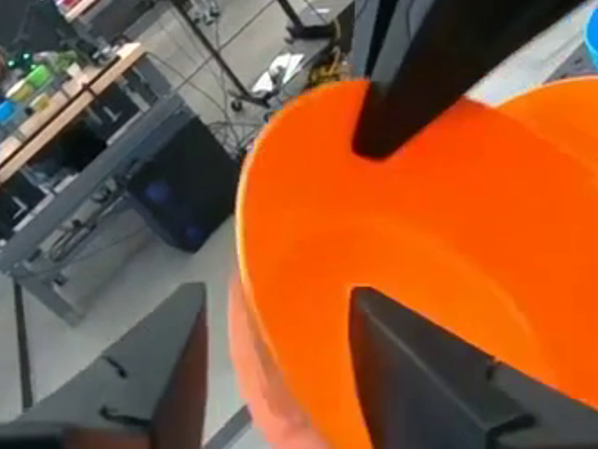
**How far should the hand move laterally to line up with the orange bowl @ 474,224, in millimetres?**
63 right

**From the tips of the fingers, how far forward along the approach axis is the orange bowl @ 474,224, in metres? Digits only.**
0.066

